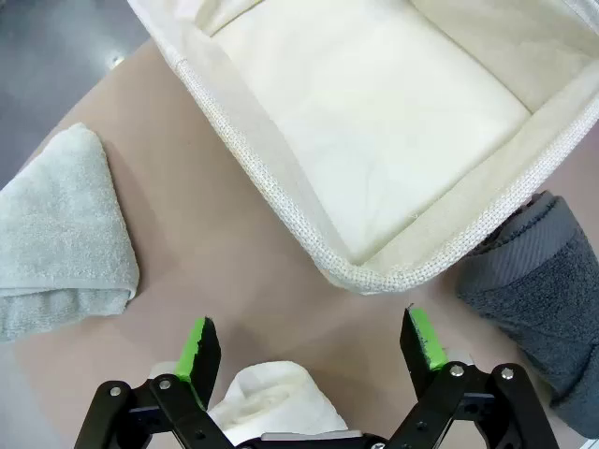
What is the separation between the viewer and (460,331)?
8.76 inches

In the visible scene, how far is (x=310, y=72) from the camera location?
0.842 ft

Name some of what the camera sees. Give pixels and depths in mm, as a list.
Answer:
- pale green-grey folded towel [56,224]: 194 mm

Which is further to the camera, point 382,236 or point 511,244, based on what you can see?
point 382,236

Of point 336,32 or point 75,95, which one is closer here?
point 336,32

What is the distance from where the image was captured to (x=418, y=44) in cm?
24.5

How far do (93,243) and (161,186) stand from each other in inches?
3.13

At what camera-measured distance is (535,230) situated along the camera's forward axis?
158 millimetres

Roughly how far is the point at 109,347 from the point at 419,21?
0.403m

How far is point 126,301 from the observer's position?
264 millimetres

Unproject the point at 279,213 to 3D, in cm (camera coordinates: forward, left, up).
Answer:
(11.6, 0.7, 0.5)

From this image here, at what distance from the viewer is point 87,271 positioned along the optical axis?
0.656 feet

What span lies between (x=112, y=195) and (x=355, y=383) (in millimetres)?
247

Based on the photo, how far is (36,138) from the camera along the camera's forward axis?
4.686 feet

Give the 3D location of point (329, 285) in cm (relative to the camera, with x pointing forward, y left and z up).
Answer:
(24.1, -2.3, -4.1)

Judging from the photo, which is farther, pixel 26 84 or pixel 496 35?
pixel 26 84

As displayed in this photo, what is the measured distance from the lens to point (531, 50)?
178 millimetres

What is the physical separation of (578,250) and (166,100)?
34.1 centimetres
